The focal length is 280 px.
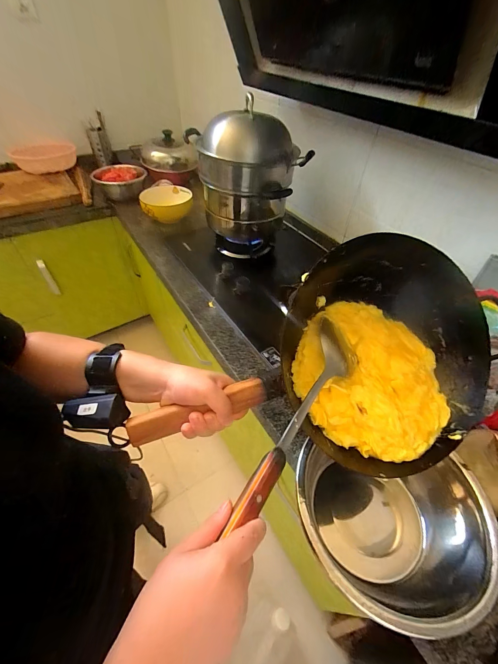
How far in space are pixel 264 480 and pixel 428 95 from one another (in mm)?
687

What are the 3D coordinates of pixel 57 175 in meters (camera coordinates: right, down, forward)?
(-0.884, -0.721, 1.295)

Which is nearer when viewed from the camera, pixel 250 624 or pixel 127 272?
pixel 250 624

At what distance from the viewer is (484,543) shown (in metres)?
0.382

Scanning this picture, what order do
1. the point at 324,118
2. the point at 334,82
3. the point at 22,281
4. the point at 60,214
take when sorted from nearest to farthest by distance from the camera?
the point at 334,82, the point at 324,118, the point at 60,214, the point at 22,281

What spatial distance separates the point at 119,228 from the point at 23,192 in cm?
37.3

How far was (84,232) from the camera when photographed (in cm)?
132.6

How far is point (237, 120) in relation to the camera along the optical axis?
0.747 metres

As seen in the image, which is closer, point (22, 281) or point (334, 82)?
point (334, 82)

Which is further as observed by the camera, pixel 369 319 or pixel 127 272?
pixel 127 272

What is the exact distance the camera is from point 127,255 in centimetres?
141.4

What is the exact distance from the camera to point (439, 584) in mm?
375

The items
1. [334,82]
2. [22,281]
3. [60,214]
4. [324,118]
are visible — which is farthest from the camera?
[22,281]

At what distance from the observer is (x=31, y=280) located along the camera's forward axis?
1.314 m

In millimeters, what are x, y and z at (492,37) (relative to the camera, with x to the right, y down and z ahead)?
(331, -401, 382)

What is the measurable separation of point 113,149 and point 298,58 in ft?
3.829

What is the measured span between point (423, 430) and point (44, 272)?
4.973 ft

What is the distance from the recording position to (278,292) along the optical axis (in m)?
0.826

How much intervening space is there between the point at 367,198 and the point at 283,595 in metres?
1.370

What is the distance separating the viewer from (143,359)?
1.113 feet

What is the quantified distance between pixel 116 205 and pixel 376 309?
1.180 meters

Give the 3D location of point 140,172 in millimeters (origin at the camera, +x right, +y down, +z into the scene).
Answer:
(-492, -719, 1270)

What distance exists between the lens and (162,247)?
1014 mm
